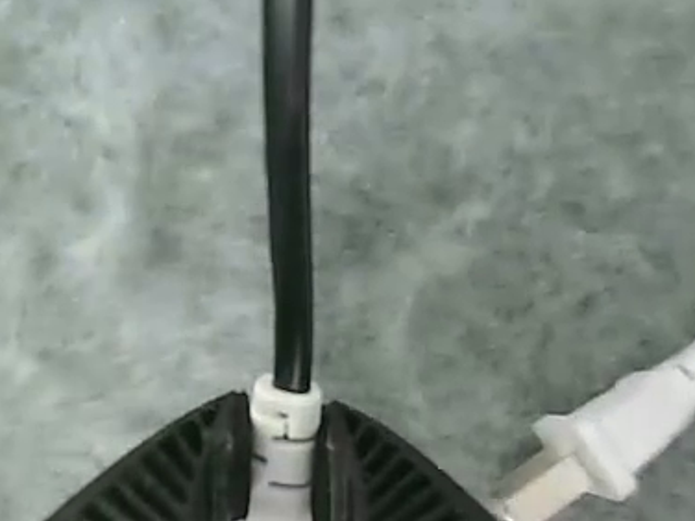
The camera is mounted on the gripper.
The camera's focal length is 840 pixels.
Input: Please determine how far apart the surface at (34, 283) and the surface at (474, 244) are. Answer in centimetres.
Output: A straight line from the surface at (34, 283) to the surface at (474, 244) would be 7.9 centimetres long.
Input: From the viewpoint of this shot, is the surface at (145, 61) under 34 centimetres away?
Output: Yes
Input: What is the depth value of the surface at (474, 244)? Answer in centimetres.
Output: The photo places the surface at (474, 244) at a depth of 15.0 centimetres.
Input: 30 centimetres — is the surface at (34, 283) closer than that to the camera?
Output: Yes
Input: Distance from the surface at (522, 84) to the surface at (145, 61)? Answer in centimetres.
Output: The distance separating the surface at (145, 61) and the surface at (522, 84) is roughly 6.5 centimetres.
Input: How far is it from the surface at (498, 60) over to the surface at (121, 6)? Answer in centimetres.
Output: The real-world distance between the surface at (498, 60) and the surface at (121, 6) is approximately 6.5 centimetres.
